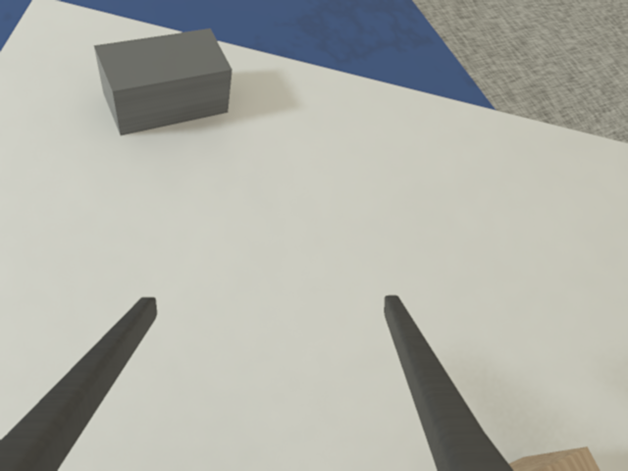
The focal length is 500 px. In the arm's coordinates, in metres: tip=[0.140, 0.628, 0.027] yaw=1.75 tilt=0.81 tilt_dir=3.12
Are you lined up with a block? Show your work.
Block: at (164, 79)
Where the gripper would land, going straight down: (238, 384)
Error right in the picture ~ -0.050 m
Error up in the picture ~ 0.141 m
Picture right, in the arm's axes = (cos(yaw), sin(yaw)) = (cos(1.75), sin(1.75)) = (-0.178, 0.984)
Picture up, in the arm's axes = (-sin(yaw), cos(yaw)) = (-0.984, -0.178)
Move = error right * picture right + error up * picture up = -0.050 * (-0.178, 0.984) + 0.141 * (-0.984, -0.178) = (-0.130, -0.074) m
New position = tip + move = (0.140, 0.628) + (-0.130, -0.074) = (0.010, 0.554) m
Distance to move = sqrt((-0.130)**2 + (-0.074)**2) = 0.150 m
Lined up (within 0.02 m)? 0.150 >= 0.02, so no
